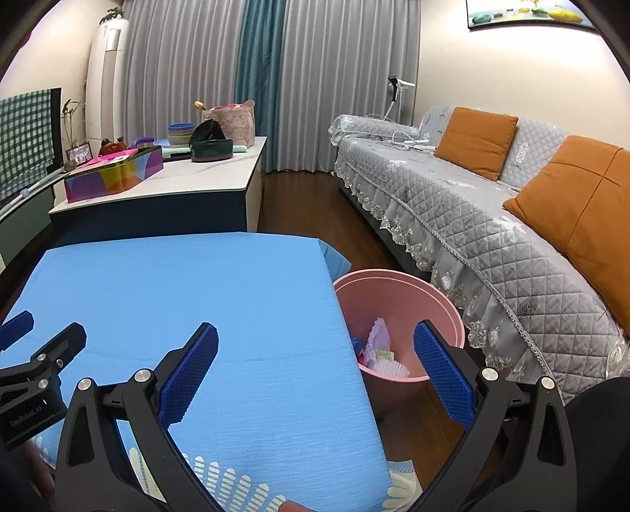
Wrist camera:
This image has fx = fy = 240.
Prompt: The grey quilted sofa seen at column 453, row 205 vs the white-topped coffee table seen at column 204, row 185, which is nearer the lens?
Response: The white-topped coffee table.

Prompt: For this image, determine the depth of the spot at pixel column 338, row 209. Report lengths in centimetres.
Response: ~147cm.

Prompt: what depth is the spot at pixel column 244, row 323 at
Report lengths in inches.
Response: ~11in.

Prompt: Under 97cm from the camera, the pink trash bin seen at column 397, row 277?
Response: Yes.

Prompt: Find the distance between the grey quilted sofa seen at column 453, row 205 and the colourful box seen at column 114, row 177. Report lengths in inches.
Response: ~33in.

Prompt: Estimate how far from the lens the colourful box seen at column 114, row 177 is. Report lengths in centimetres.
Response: ~38cm.

